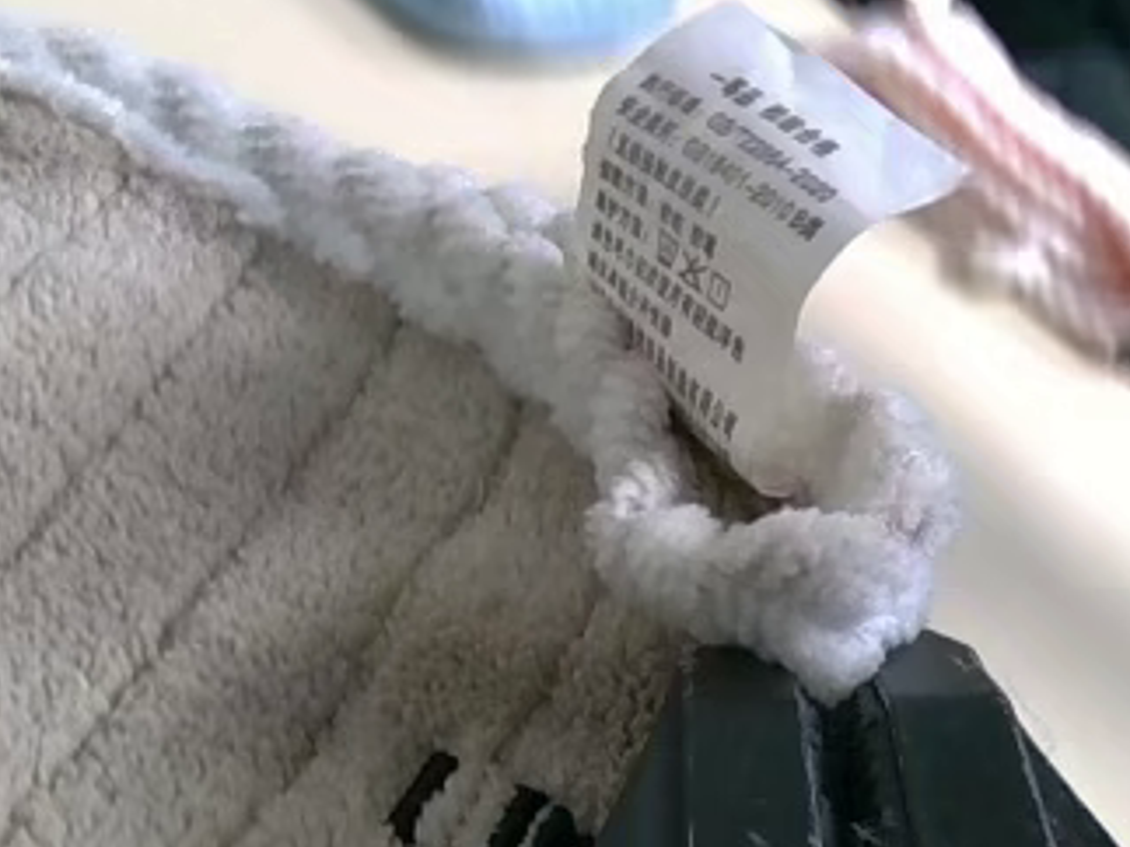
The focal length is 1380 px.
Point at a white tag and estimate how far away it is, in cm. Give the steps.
Pixel: (739, 155)
Opposite edges: (655, 361), (822, 62)
Span in the image = sqrt((822 - 655)^2 + (361 - 62)^2) = 342 px
True span ≈ 2.5 cm
Depth = focal length * true span / span in the image = 1380 * 2.5 / 342 = 10.1 cm
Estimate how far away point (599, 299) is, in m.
0.110
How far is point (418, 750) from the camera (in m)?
0.102
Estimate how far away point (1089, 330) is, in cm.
47.6
